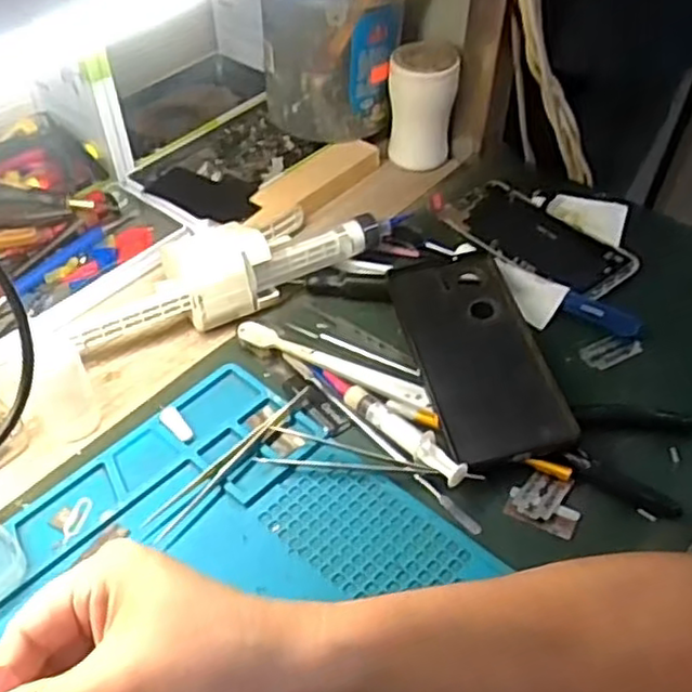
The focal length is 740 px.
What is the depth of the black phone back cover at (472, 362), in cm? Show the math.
Edges: (440, 259), (518, 461)
Real span: about 13.7 cm
Span in pixels = sqrt((518 - 440)^2 + (461 - 259)^2) = 217 px
Distance from the camera = focal length * real span / span in pixels = 740 * 13.7 / 217 = 46.7 cm
